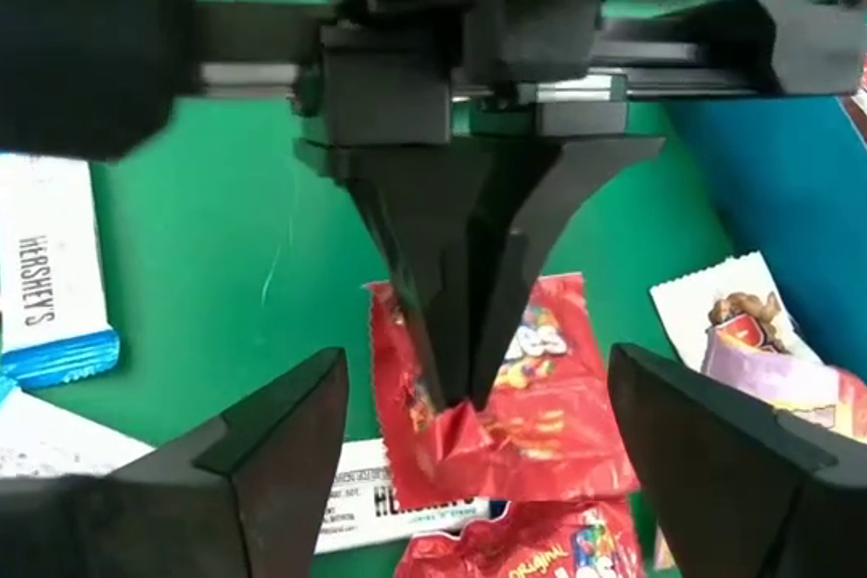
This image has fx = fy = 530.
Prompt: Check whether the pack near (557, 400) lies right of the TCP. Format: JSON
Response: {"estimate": true}

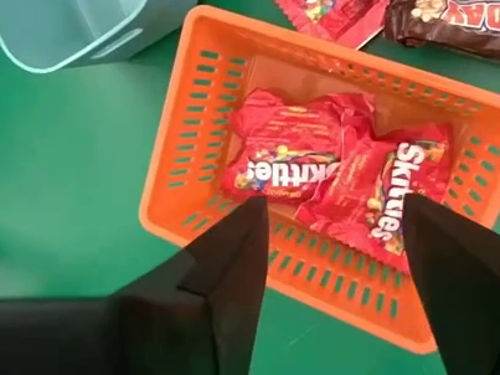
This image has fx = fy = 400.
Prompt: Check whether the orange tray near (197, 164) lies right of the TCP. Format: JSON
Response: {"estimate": false}

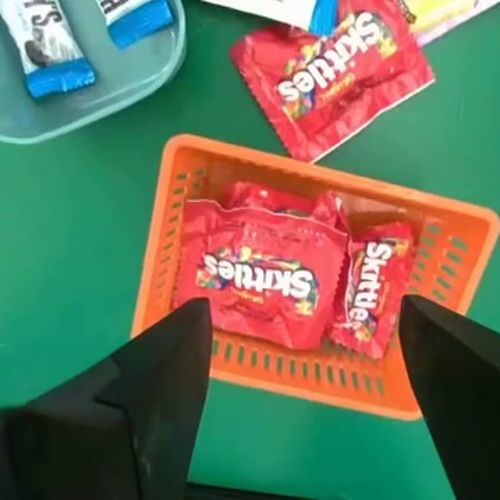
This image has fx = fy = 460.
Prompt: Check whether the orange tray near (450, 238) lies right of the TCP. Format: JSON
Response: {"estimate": true}

